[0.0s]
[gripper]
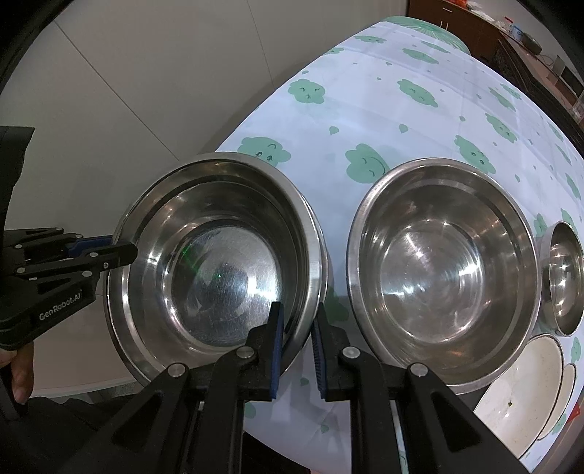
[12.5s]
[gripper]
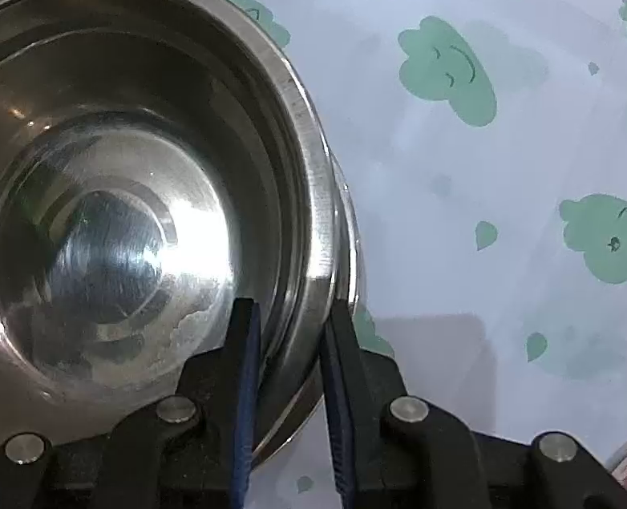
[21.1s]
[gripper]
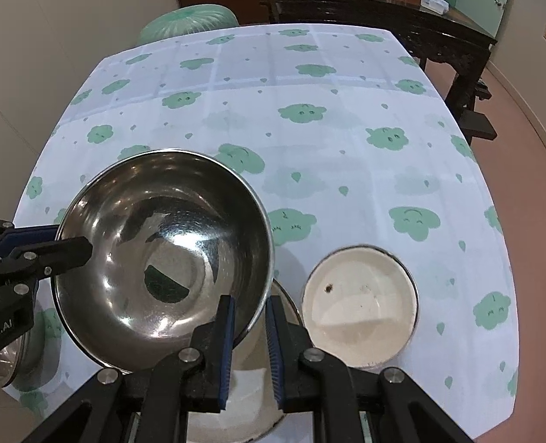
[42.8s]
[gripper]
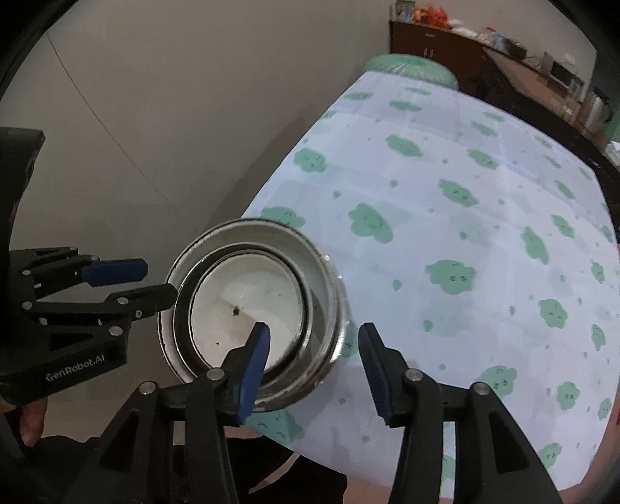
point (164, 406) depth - 0.060 m.
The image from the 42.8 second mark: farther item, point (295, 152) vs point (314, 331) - Point (295, 152).
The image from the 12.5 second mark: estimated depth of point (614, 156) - 0.222 m.
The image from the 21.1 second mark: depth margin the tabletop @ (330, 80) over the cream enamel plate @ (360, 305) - 0.152 m.
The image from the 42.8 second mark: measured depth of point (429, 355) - 0.220 m.
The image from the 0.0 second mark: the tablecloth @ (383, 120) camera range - 0.220 m.
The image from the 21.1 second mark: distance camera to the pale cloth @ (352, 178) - 0.305 m.
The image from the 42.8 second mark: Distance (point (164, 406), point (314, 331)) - 0.128 m.
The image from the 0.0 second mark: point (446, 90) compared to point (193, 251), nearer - Point (193, 251).
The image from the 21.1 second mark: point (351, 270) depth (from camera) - 0.255 m.
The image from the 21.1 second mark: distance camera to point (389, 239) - 0.270 m.
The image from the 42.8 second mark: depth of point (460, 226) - 0.272 m.
